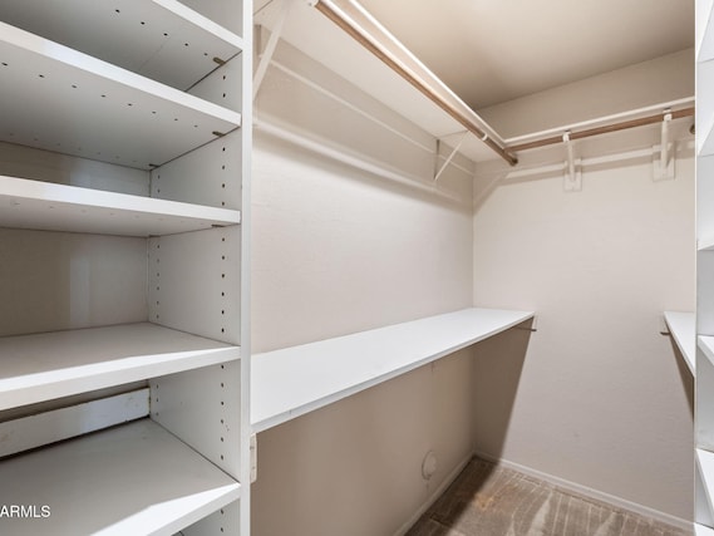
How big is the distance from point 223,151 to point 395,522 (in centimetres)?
179

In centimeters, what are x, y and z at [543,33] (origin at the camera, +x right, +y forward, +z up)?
(85, 156, 107)

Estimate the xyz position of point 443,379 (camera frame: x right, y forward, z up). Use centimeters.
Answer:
(51, 203, -66)

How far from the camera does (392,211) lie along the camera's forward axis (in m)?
1.61

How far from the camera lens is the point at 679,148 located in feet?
5.71

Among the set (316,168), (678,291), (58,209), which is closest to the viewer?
(58,209)

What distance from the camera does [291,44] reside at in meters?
1.16

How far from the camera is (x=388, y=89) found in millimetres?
1399

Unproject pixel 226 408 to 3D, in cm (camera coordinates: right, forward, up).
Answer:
(-24, 64, -26)

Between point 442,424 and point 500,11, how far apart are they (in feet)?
6.76

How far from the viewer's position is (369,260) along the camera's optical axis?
148cm

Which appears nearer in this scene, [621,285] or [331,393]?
[331,393]

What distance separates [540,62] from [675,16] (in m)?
0.53

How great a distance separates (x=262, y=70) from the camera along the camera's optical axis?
0.98 m

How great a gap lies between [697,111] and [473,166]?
1.40m

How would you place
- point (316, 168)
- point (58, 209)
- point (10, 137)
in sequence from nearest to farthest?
1. point (58, 209)
2. point (10, 137)
3. point (316, 168)

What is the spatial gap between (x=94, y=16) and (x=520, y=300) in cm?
229

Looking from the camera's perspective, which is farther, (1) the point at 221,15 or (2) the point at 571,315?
(2) the point at 571,315

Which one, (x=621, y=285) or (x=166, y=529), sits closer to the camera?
(x=166, y=529)

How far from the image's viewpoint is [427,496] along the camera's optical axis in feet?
6.11

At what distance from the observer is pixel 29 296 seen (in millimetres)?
695

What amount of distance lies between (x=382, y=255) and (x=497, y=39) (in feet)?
3.75

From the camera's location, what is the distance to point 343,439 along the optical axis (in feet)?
4.51
